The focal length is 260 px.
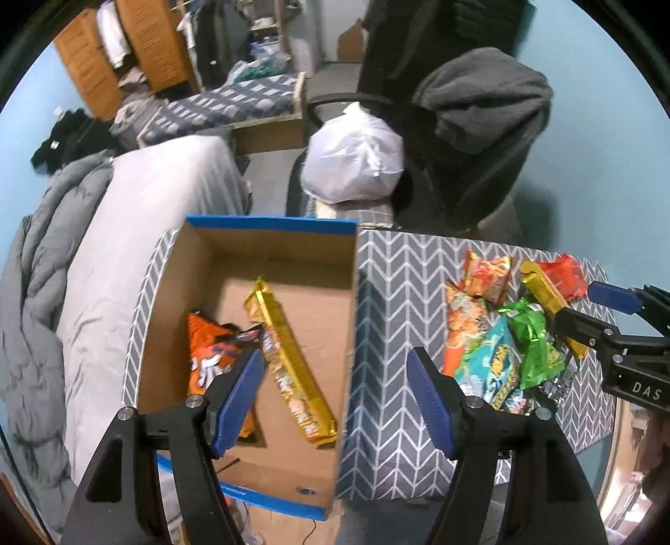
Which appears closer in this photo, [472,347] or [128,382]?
[472,347]

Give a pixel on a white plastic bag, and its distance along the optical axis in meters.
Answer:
(356, 159), 0.552 meters

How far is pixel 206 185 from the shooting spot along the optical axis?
0.894m

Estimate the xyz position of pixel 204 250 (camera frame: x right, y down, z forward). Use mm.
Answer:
(-187, -46, 338)

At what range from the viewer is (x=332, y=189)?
58.5 cm

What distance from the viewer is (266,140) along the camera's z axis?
136.5 cm

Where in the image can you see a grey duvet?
(38,294)

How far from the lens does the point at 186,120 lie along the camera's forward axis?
45.31 inches

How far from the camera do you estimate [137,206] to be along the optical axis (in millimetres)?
776

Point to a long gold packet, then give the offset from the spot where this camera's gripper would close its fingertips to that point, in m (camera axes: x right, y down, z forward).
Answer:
(289, 356), offset (-0.051, 0.052, 0.160)

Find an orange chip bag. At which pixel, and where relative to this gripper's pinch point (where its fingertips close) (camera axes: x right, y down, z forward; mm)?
(210, 356), offset (-136, 48, 123)

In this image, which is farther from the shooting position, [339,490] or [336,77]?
[336,77]

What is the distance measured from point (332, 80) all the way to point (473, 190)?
2247 mm

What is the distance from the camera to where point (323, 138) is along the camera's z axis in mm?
572

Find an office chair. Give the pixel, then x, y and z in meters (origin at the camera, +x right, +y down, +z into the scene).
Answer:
[413,192], at (0.234, -0.261, 0.692)

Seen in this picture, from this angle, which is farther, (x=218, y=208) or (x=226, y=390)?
(x=218, y=208)

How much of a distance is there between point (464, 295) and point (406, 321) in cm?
8.8

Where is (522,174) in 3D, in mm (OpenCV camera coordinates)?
(665, -379, 664)

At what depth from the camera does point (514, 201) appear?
74.6 centimetres

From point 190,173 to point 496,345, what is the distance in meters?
1.078

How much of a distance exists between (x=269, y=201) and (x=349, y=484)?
1310mm

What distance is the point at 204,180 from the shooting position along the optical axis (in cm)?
87.9

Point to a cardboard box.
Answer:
[268,222]
